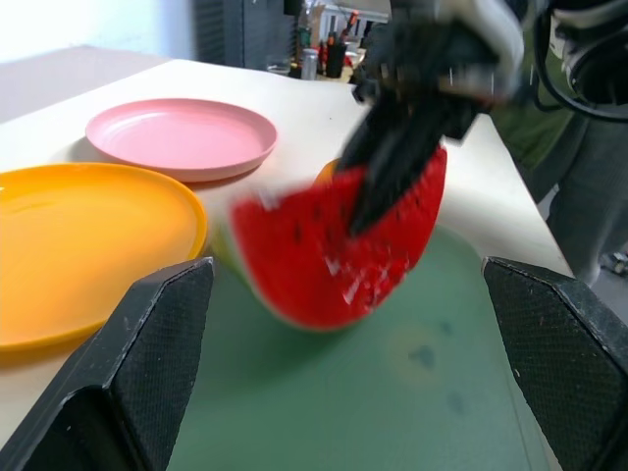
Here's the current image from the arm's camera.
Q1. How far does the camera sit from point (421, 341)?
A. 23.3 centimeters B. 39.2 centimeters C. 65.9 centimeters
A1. A. 23.3 centimeters

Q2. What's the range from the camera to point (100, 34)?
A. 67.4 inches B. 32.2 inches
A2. B. 32.2 inches

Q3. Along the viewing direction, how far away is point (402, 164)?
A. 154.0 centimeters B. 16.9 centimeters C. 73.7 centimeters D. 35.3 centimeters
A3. B. 16.9 centimeters

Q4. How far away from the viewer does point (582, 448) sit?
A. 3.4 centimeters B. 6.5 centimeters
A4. B. 6.5 centimeters

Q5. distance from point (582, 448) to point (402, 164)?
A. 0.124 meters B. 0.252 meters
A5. A. 0.124 meters

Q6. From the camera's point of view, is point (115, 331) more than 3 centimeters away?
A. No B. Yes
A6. B. Yes

